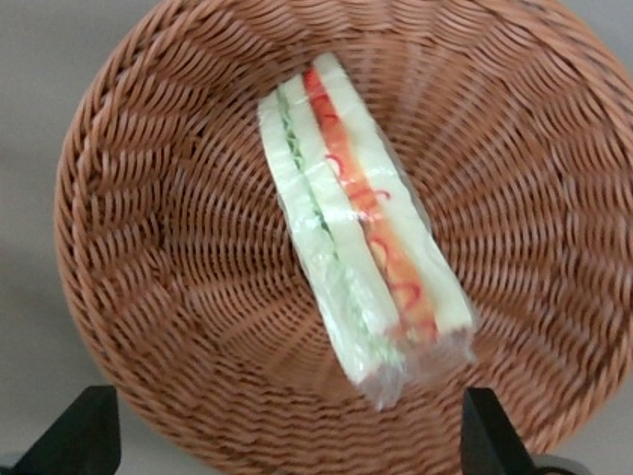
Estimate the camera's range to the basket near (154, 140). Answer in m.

The camera is 0.295 m from the basket near (154, 140).

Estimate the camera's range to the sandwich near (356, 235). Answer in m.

The camera is 0.226 m from the sandwich near (356, 235).

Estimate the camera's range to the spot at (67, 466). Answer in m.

The camera is 0.124 m from the spot at (67, 466).

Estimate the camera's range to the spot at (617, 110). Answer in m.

The camera is 0.237 m from the spot at (617, 110).

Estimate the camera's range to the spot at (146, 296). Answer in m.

The camera is 0.328 m from the spot at (146, 296).

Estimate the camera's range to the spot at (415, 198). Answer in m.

The camera is 0.234 m from the spot at (415, 198).

